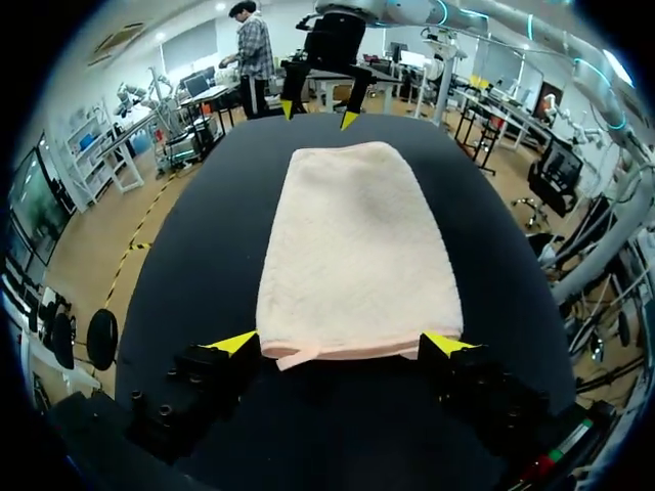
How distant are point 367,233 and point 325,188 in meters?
0.10

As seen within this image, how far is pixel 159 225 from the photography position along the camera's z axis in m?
1.31

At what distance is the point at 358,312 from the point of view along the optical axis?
0.19m

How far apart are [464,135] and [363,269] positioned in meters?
3.17

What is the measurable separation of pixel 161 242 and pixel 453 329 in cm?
41.2

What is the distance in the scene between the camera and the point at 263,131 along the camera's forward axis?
0.50 meters

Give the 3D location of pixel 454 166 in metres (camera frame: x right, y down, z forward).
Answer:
(0.269, -0.197, 0.410)

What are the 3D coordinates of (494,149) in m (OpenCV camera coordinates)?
(2.270, -1.475, 2.215)

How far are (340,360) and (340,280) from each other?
3.08 inches

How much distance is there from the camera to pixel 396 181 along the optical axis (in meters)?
0.30

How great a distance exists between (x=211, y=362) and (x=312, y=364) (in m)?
0.14

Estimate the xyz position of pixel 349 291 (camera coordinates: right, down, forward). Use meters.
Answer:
(0.013, 0.036, 0.203)

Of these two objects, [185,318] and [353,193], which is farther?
[353,193]

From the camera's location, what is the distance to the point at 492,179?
172.9 centimetres

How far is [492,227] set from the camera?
0.30 m

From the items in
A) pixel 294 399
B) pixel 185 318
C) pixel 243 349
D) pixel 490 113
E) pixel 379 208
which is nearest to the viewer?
pixel 243 349

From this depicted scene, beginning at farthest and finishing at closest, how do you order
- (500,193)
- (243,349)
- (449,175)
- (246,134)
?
(500,193) > (246,134) > (449,175) > (243,349)

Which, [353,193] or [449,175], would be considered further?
[449,175]

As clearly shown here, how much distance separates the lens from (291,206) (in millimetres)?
280

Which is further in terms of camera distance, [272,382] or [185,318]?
[185,318]

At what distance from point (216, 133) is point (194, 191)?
223.1 centimetres

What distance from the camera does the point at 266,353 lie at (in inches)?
6.70

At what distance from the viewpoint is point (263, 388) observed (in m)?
0.17
